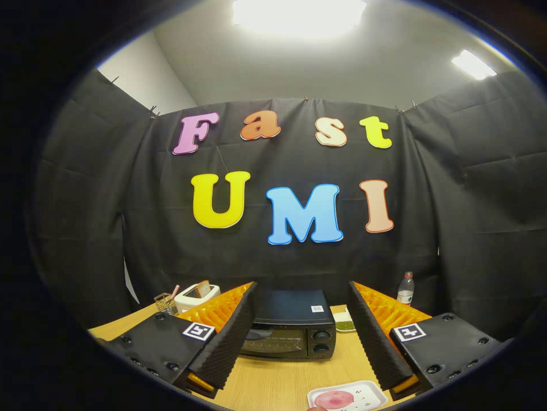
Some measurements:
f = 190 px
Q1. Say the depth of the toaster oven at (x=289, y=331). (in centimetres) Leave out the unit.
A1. 32.0

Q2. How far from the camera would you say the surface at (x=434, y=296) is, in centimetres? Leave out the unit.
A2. 56.6

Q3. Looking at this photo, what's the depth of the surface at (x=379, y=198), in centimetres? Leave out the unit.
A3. 83.7

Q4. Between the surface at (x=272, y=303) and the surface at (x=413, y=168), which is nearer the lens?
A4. surface at (x=272, y=303)

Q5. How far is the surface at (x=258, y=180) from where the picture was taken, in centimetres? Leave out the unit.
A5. 92.3

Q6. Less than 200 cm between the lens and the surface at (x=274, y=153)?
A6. yes

